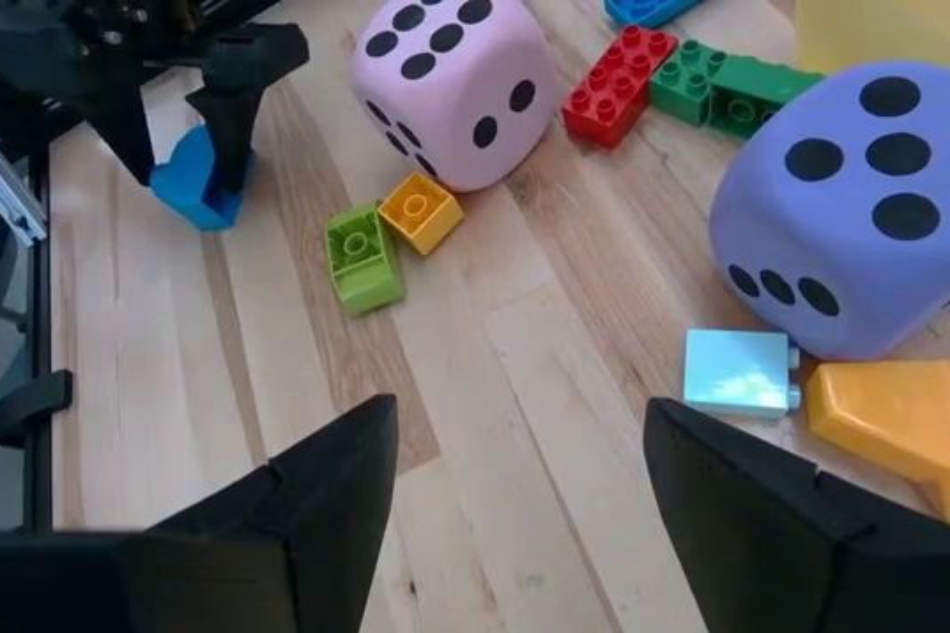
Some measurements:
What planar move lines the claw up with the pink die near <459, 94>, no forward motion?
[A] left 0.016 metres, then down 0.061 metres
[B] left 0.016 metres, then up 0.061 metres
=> [B] left 0.016 metres, then up 0.061 metres
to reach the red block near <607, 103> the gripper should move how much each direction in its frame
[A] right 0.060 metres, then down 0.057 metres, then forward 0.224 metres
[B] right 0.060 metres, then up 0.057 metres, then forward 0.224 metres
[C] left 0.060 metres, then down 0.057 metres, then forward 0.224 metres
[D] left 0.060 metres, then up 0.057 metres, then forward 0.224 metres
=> [B] right 0.060 metres, then up 0.057 metres, then forward 0.224 metres
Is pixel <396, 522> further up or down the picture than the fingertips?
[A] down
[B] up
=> [A] down
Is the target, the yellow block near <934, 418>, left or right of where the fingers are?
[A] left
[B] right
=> [B] right
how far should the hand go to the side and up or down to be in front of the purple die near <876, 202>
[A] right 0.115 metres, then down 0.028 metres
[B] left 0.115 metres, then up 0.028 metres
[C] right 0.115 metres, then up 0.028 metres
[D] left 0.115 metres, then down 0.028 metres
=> [C] right 0.115 metres, then up 0.028 metres
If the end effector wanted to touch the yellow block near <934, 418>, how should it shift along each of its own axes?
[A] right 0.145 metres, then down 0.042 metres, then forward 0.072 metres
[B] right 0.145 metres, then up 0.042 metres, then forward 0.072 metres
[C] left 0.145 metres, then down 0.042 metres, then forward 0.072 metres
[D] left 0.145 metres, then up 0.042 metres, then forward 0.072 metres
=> [A] right 0.145 metres, then down 0.042 metres, then forward 0.072 metres
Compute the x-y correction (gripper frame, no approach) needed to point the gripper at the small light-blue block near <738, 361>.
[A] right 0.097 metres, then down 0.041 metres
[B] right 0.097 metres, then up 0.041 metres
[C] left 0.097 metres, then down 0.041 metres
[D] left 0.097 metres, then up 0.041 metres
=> [A] right 0.097 metres, then down 0.041 metres
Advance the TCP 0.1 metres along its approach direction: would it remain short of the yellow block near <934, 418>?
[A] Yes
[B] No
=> [B] No
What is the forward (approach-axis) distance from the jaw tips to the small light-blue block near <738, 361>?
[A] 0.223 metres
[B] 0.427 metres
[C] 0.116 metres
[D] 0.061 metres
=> [C] 0.116 metres
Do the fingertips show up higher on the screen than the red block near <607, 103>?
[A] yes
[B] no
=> [B] no
